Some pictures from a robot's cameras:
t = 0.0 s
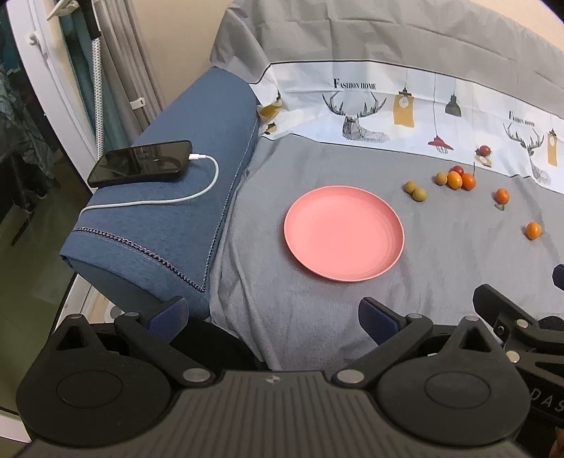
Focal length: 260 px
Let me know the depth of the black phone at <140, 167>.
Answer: approximately 32.5 cm
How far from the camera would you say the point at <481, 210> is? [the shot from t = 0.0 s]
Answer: approximately 43.7 cm
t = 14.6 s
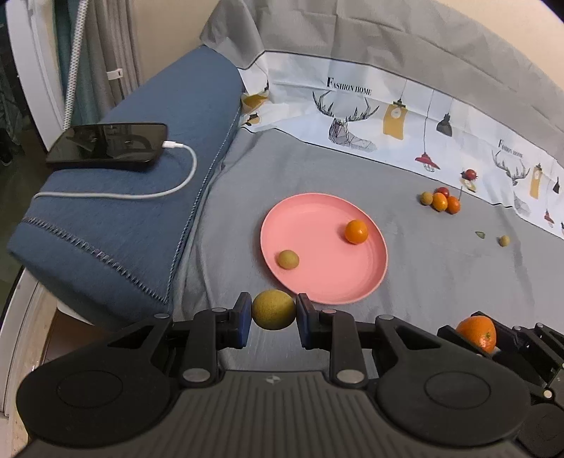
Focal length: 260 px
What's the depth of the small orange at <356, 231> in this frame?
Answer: approximately 39.8 cm
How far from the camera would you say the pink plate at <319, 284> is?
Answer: approximately 36.7 cm
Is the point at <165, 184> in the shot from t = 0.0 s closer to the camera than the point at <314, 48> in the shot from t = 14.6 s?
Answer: yep
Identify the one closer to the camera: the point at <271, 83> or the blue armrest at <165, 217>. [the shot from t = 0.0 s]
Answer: the blue armrest at <165, 217>
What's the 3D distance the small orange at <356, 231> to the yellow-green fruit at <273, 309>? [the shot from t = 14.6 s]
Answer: approximately 30.3 cm
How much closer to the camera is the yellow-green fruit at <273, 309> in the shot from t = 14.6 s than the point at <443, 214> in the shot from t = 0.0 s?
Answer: 31.4 cm
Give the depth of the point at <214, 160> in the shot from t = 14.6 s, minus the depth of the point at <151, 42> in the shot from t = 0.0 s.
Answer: -29.5 cm
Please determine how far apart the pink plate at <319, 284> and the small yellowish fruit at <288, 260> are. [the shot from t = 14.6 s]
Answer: approximately 5.7 cm
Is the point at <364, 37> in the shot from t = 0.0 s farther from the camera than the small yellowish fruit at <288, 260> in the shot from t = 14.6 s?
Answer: yep
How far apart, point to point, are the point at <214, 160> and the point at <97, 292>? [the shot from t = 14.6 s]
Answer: approximately 31.8 cm
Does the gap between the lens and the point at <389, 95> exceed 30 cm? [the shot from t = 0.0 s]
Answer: yep
